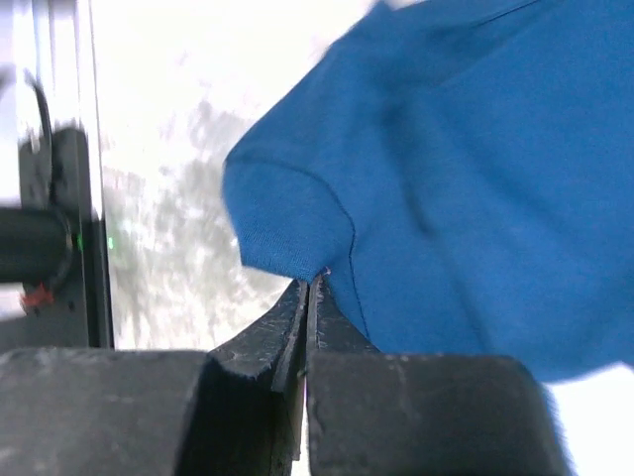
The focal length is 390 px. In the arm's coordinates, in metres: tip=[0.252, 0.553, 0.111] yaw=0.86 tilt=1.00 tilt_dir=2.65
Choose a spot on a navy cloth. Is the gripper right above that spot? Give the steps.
Navy cloth: pixel (446, 164)
Going straight down, the gripper lands at: (361, 280)
Gap right in the picture ≈ 0.048 m
Gap up in the picture ≈ 0.062 m
Picture right, in the arm's axes = (cos(yaw), sin(yaw)) = (cos(0.86), sin(0.86)) = (0.652, 0.758)
Picture up, in the arm's axes = (-sin(yaw), cos(yaw)) = (-0.758, 0.652)
Move = gap right × picture right + gap up × picture up = 0.048 × (0.652, 0.758) + 0.062 × (-0.758, 0.652) = (-0.016, 0.077) m
New position = tip + move = (0.252, 0.553) + (-0.016, 0.077) = (0.236, 0.630) m
Distance to move = √((-0.016)² + 0.077²) = 0.079 m
Lined up (within 0.02 m)? 0.079 ≥ 0.02, so no
